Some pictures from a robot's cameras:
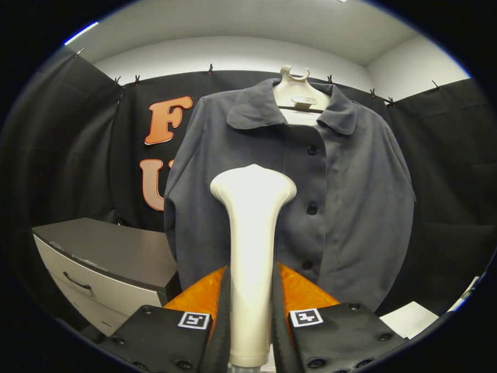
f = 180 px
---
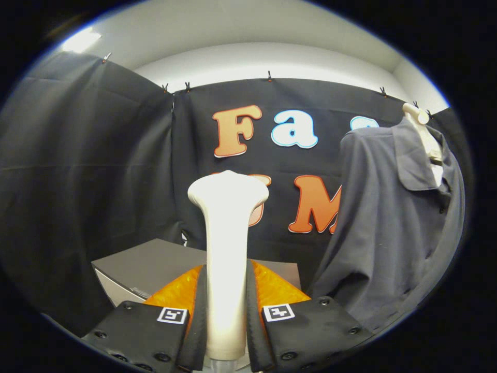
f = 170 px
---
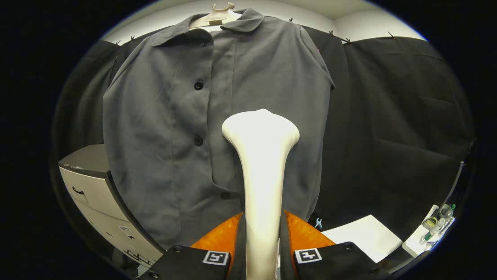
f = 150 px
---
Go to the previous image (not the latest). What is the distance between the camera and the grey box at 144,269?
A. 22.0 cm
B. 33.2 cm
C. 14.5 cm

B

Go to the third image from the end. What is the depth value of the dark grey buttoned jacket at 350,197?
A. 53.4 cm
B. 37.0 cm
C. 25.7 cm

C

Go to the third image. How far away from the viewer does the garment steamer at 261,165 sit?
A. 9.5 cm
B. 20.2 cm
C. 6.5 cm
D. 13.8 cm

D

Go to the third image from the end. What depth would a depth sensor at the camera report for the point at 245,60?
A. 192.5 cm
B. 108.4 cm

B

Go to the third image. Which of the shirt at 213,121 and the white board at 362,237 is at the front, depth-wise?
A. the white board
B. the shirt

B

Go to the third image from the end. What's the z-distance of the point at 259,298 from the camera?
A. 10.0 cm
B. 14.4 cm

A

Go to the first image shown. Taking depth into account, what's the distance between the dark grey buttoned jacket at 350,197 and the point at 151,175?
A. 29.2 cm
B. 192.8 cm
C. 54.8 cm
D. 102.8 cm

D

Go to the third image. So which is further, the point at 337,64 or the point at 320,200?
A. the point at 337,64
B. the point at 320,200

B

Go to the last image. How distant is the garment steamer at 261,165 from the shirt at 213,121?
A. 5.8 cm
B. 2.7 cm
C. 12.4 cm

C

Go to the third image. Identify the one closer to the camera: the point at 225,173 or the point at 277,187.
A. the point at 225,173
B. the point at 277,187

B

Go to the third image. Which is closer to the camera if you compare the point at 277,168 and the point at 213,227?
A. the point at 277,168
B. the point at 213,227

A

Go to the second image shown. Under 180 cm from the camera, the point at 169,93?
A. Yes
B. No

A

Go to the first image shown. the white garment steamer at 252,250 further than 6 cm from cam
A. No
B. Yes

B

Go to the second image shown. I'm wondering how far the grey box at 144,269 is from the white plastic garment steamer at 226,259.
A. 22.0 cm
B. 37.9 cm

B

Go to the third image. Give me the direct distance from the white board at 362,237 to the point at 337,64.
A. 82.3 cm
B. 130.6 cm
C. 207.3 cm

B

